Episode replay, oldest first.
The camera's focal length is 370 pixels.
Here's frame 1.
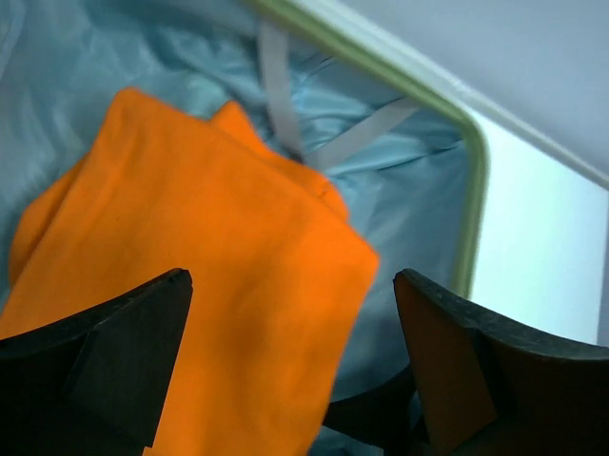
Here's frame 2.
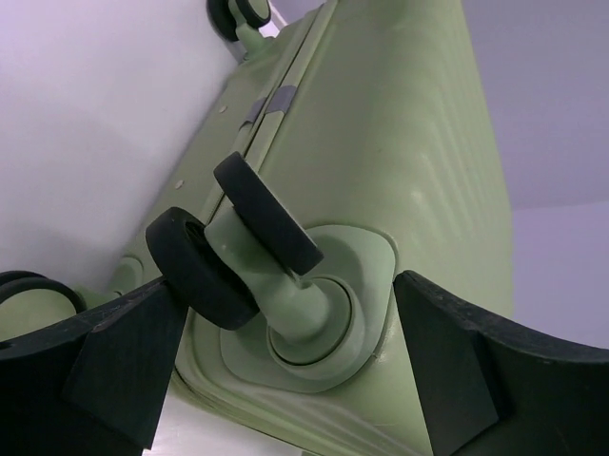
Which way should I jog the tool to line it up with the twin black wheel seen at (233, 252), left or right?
Left
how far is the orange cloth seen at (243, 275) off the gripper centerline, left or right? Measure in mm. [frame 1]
Left by 46 mm
